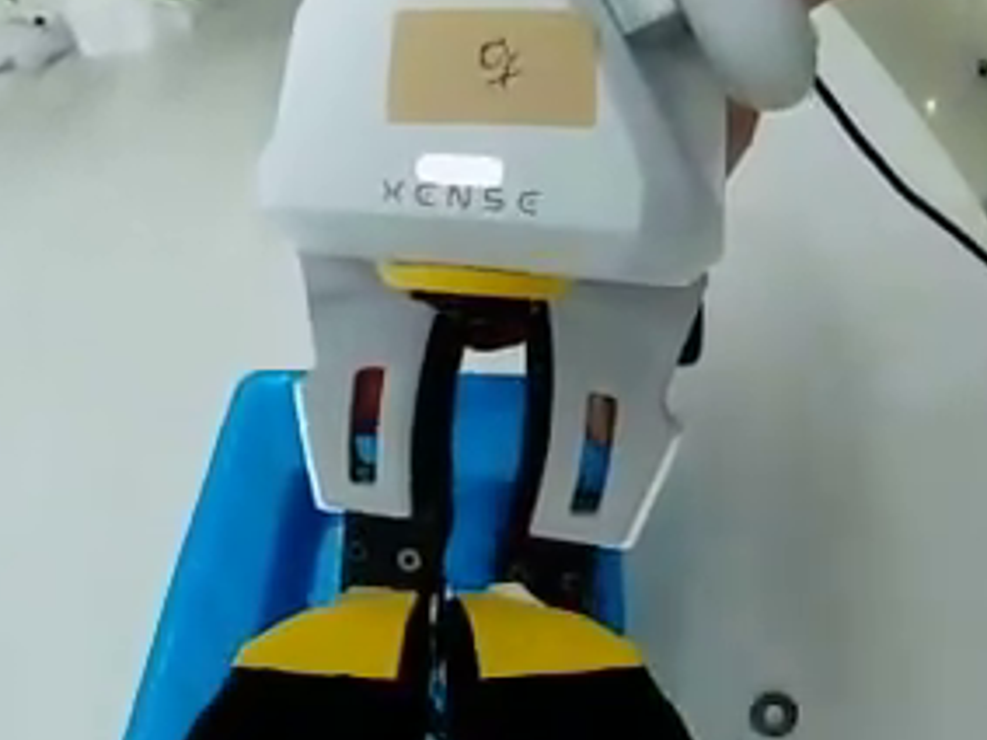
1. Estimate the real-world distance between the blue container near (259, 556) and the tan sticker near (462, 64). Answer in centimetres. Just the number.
19.2
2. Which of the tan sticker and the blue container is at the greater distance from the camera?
blue container
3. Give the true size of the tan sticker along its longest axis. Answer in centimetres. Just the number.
2.5
